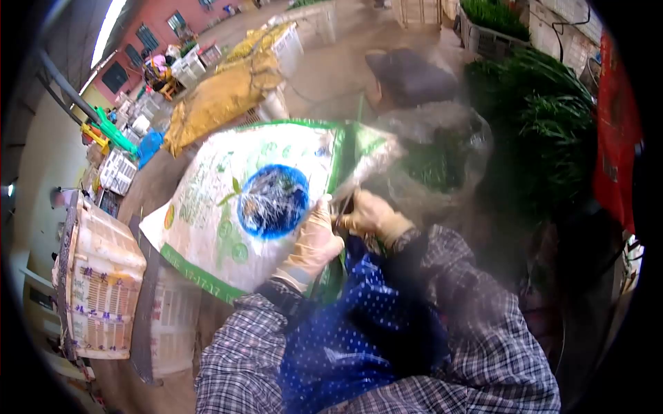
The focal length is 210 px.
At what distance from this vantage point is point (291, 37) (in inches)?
50.83

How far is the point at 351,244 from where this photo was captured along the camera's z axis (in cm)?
43.1

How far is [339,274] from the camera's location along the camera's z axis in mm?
433

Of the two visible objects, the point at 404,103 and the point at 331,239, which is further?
the point at 404,103

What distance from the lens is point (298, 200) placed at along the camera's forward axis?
1.499 ft

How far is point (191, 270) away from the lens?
477 mm

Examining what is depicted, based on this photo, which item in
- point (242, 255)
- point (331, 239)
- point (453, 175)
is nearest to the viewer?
point (331, 239)

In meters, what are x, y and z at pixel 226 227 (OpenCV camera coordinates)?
(-0.242, 0.079, 0.474)

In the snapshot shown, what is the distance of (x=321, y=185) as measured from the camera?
46.1cm

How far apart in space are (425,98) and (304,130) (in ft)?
1.860

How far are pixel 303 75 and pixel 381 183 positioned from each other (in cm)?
107.7

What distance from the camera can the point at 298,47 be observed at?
143.0cm

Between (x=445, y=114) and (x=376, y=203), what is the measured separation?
61.8 cm

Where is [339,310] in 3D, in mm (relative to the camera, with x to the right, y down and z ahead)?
(22, 193, 316)

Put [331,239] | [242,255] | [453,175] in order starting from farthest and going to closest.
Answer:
[453,175] → [242,255] → [331,239]

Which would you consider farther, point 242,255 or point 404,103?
point 404,103

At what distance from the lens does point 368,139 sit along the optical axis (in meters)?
0.437

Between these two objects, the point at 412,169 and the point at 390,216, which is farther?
the point at 412,169

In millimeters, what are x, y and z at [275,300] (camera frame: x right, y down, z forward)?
(-73, 153, 274)

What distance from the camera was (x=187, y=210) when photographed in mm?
559

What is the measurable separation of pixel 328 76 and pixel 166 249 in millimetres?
1368

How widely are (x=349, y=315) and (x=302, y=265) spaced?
0.123m

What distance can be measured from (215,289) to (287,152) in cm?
39.8
